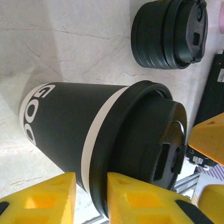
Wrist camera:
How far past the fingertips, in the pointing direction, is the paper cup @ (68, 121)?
1.2in
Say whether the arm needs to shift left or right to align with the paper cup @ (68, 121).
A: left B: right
A
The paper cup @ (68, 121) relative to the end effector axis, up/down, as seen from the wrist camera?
up by 0.7in
